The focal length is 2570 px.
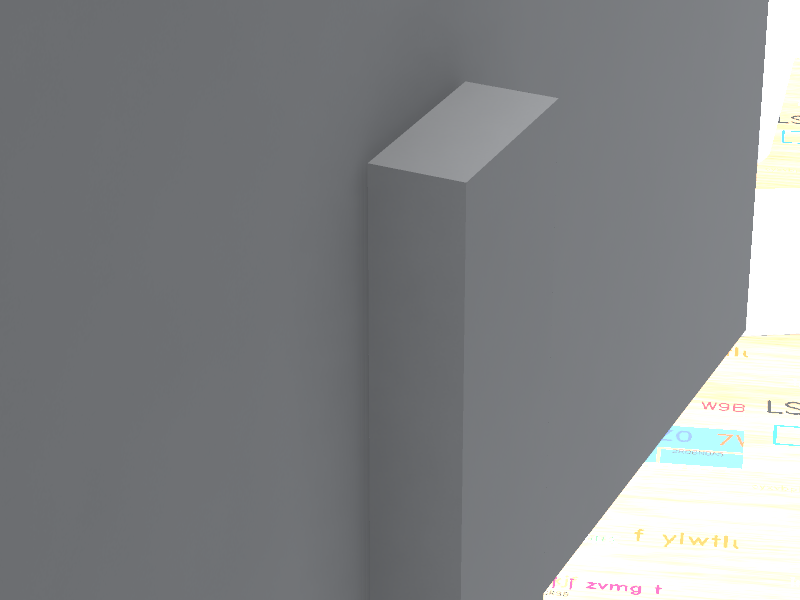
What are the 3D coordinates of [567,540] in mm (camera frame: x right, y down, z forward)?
(52, 74, 791)

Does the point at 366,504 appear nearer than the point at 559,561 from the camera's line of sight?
Yes

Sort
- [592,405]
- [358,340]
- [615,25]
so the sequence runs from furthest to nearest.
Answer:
[592,405], [615,25], [358,340]

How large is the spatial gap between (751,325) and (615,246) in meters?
0.347

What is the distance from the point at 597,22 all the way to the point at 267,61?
0.661 ft

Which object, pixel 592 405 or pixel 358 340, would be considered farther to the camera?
pixel 592 405

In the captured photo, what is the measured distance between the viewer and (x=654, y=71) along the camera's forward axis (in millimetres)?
777

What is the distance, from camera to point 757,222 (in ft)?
3.764

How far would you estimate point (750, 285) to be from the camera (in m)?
1.102

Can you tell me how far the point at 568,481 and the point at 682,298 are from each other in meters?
0.100

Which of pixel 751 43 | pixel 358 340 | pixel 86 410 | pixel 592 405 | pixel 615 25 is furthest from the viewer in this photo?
pixel 751 43

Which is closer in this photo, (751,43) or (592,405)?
(592,405)

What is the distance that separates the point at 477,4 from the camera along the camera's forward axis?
63.9 cm

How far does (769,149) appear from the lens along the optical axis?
128.4 centimetres

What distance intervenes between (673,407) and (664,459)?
15.8 centimetres

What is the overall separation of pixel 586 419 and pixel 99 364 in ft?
1.007

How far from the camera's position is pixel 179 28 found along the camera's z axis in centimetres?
50.3

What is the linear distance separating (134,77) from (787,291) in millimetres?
653

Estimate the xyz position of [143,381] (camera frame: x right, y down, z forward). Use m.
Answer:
(-0.052, 0.016, 0.519)

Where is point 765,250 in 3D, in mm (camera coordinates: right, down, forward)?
(159, -22, 1122)

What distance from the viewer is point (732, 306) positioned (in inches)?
35.80

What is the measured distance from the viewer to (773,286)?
110.4cm

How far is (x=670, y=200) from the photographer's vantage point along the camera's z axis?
0.818 m
